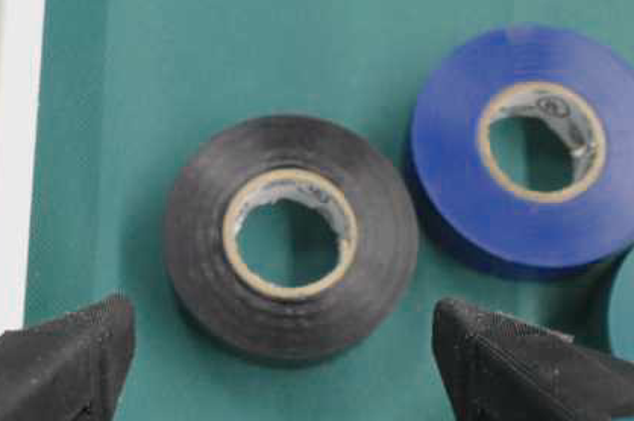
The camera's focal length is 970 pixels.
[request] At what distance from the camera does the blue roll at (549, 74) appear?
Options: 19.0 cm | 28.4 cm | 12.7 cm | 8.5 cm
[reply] 28.4 cm
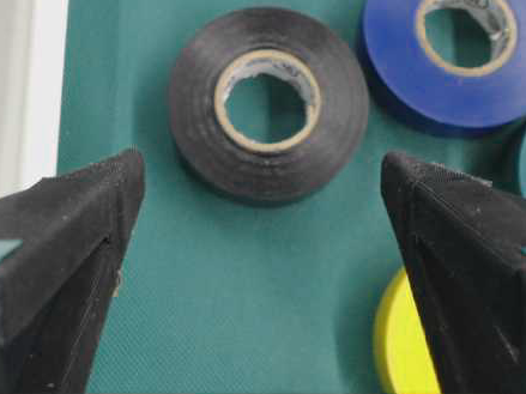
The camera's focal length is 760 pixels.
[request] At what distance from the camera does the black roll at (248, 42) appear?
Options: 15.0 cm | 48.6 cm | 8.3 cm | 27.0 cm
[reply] 27.0 cm
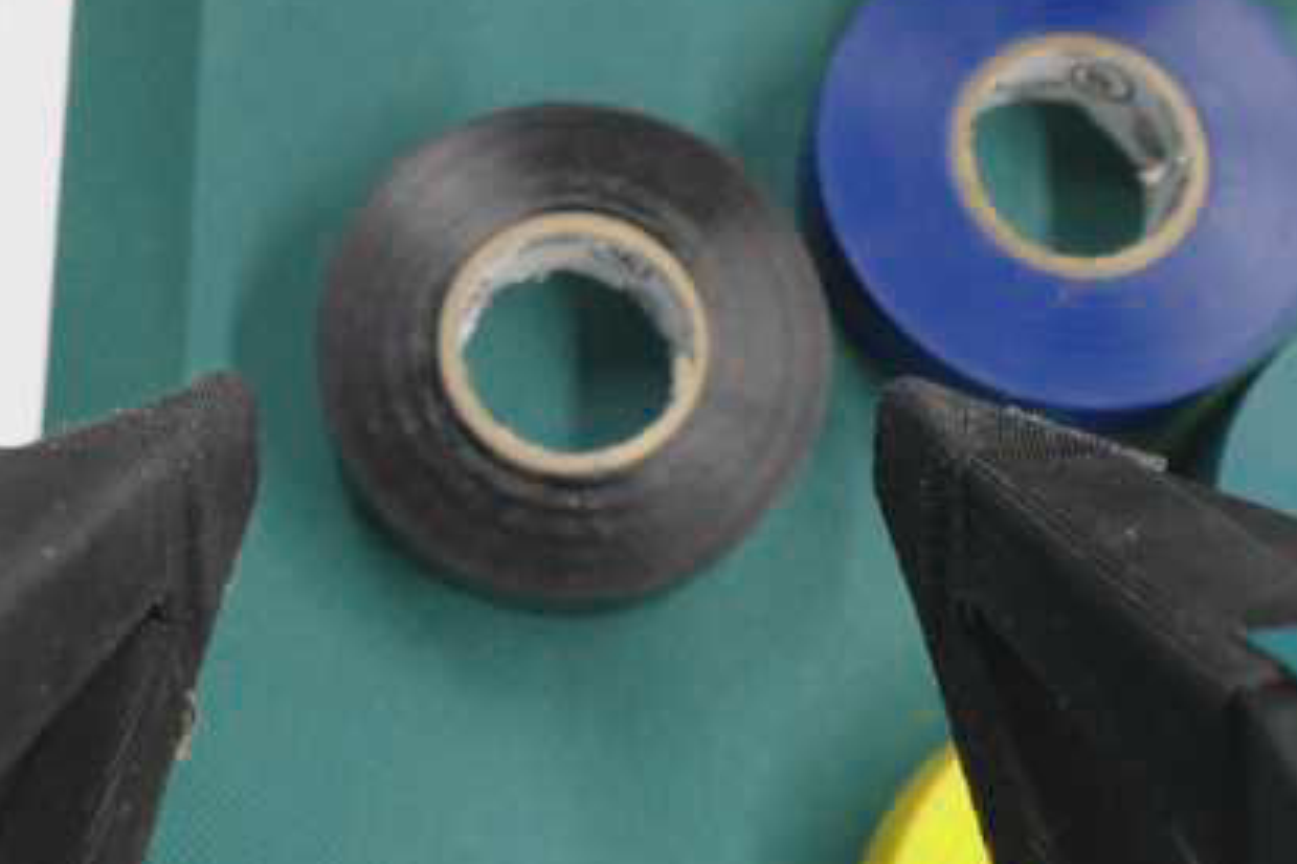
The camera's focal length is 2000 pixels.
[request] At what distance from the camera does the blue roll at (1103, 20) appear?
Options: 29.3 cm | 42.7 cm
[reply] 29.3 cm
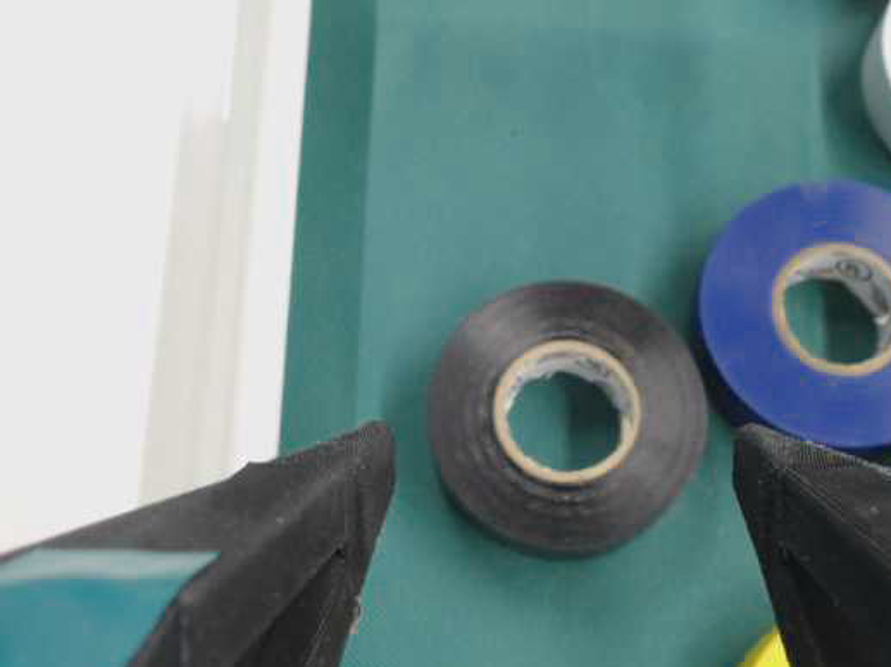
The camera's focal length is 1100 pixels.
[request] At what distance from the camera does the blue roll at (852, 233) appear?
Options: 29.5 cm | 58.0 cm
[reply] 29.5 cm
